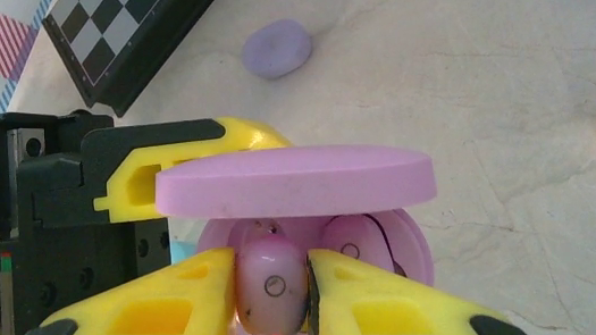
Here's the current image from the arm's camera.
the lavender case aperture needed ... 2.4 inches.
the pink earbud range from camera ... 3.2 inches.
